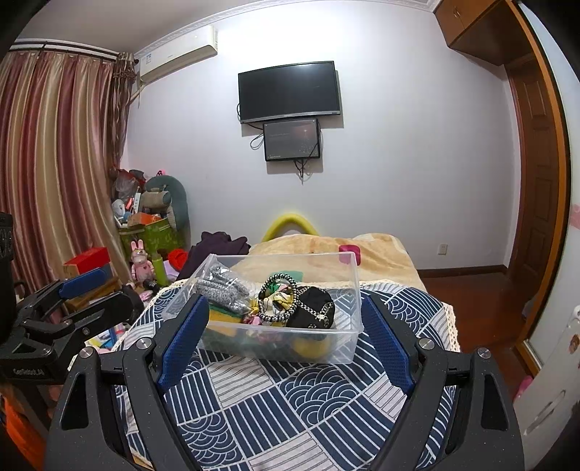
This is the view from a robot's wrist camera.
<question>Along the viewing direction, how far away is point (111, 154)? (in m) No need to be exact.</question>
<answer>Roughly 1.53 metres from the viewpoint.</answer>
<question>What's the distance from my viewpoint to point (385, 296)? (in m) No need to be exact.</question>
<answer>It's 0.32 metres away.</answer>
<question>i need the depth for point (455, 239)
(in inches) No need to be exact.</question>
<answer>That's 59 inches.</answer>
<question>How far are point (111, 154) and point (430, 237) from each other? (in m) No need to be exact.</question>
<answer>Close to 2.91 metres.</answer>
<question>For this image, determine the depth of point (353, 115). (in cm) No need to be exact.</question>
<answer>Estimated at 137 centimetres.</answer>
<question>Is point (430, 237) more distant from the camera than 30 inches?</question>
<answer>yes</answer>
